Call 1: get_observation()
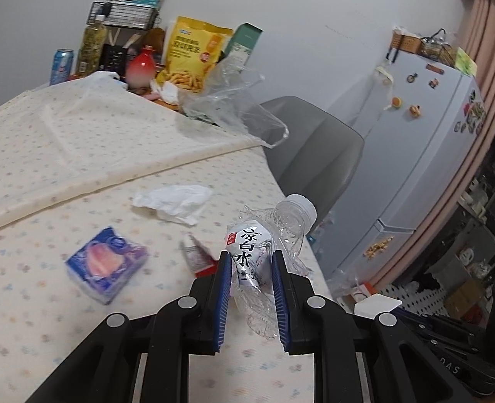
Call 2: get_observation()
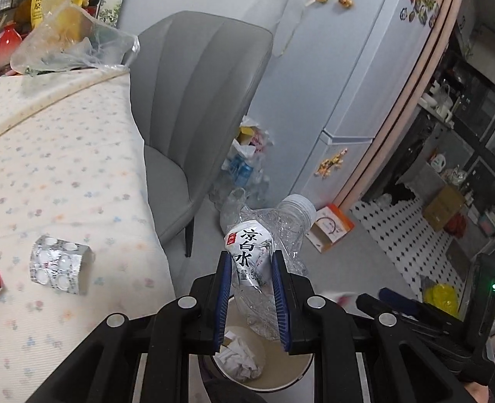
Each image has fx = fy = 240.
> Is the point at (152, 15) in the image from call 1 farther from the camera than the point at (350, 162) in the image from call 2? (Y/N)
N
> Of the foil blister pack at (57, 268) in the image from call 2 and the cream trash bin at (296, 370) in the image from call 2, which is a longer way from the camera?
cream trash bin
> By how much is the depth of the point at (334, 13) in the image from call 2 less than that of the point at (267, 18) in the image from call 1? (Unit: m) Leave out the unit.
0.149
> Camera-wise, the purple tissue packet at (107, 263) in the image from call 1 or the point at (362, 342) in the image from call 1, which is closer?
point at (362, 342) in the image from call 1
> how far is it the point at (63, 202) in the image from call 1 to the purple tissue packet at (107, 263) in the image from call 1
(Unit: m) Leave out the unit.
0.114
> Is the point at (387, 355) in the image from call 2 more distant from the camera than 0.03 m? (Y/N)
Y
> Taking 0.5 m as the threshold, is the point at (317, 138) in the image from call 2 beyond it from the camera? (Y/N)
Y
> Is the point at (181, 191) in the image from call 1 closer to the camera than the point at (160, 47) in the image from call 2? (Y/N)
Y
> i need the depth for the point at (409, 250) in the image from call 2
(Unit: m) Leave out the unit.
1.503
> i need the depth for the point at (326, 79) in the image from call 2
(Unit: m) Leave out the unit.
0.807
